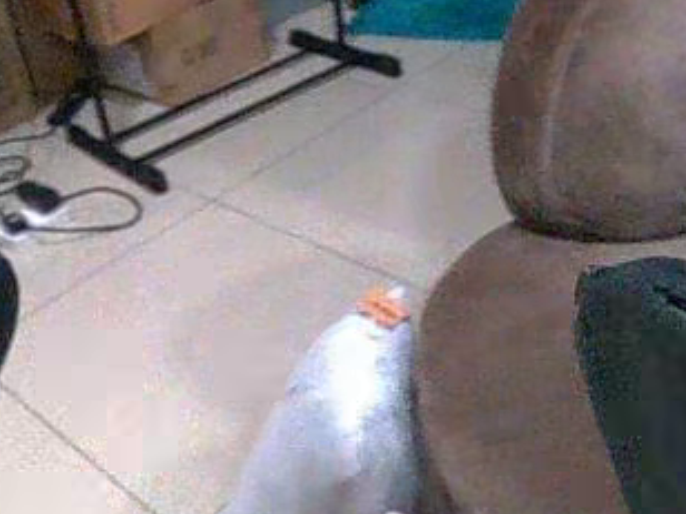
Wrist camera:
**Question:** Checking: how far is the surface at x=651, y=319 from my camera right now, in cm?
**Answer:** ~9.3 centimeters.

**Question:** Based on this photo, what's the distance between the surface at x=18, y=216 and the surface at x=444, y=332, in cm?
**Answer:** ~106.4 centimeters.

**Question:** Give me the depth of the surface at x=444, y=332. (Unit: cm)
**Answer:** ~79.2 centimeters.

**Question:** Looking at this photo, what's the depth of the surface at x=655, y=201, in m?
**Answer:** ~0.848 meters.

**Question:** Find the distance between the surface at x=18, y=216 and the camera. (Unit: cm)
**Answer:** ~160.2 centimeters.

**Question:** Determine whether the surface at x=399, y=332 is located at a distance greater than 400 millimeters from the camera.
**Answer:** Yes.

